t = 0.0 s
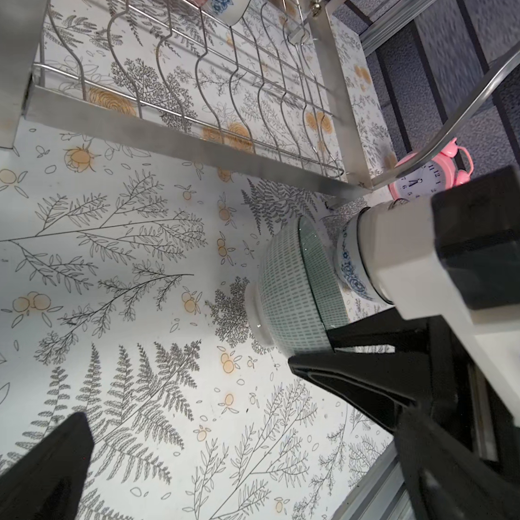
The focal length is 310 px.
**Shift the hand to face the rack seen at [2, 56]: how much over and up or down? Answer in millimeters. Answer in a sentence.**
Slide 108 millimeters to the left and 96 millimeters up.

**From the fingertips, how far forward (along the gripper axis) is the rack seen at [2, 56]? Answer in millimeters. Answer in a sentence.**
I'd say 101 millimeters.

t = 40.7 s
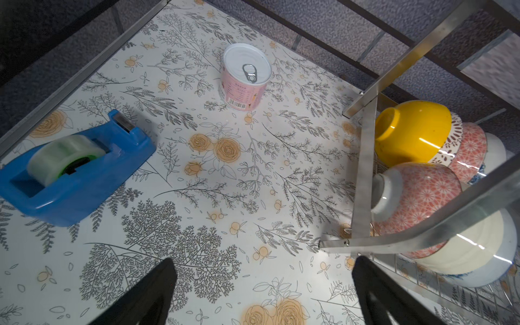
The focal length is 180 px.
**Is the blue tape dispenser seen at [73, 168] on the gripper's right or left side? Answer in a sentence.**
It's left for the blue tape dispenser seen at [73, 168].

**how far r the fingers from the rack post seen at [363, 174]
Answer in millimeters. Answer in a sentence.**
The fingertips are 226 millimeters from the rack post seen at [363, 174].

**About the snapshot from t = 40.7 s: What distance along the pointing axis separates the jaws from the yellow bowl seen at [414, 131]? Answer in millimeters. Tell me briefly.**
181 millimeters from the fingertips.

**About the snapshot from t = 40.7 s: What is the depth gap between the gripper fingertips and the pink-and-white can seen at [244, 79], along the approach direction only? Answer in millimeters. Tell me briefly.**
Around 220 millimeters to go.

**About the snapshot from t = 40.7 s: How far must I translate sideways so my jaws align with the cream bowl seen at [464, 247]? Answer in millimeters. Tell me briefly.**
Probably 211 millimeters to the right.

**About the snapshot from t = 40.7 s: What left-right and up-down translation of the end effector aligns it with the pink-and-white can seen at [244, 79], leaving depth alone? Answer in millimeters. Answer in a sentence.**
The move is 25 millimeters to the left and 69 millimeters up.

